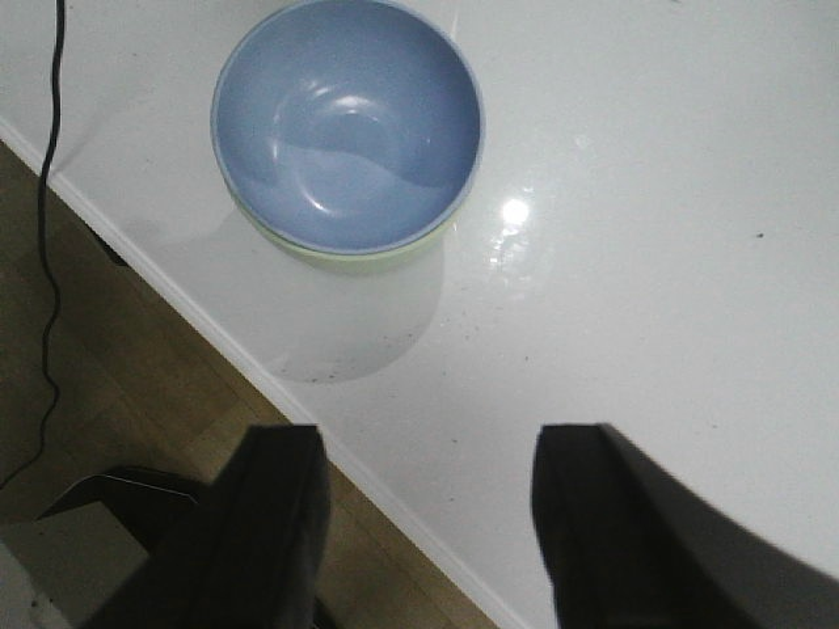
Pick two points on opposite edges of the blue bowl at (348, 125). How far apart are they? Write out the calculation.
Actual span ~ 13.3 cm
Edge pixels: (213, 127), (481, 127)
Apparent span = 481 - 213 = 268 px
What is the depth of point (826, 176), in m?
0.413
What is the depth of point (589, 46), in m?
0.447
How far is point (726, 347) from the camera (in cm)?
36.3
